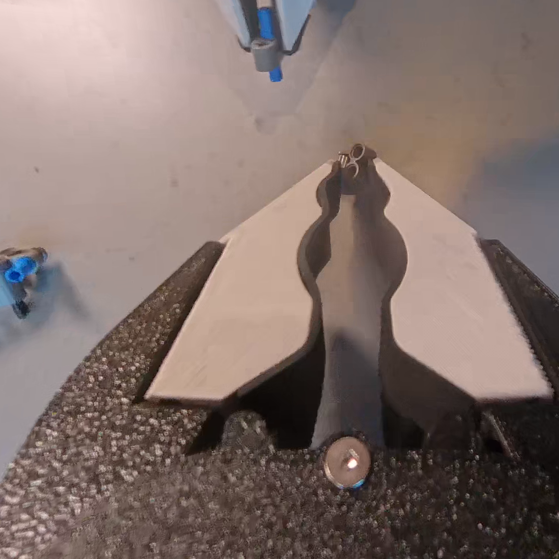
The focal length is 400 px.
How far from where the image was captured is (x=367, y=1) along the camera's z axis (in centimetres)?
15.1

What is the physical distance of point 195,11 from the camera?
164 millimetres

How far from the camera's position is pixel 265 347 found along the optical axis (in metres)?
0.077

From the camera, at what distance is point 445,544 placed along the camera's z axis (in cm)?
4.8

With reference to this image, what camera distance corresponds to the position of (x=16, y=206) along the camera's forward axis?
0.177m

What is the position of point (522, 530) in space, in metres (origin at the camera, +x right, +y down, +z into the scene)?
(0.028, 0.028, 0.047)

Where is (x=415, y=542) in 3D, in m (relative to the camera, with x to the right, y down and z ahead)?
(0.016, 0.029, 0.049)

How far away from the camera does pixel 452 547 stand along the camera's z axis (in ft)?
0.158

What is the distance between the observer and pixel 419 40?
147mm

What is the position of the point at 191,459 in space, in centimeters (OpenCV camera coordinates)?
(-1.1, 2.3, 6.5)

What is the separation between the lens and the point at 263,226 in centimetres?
10.3

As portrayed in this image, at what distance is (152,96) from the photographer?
6.59 inches
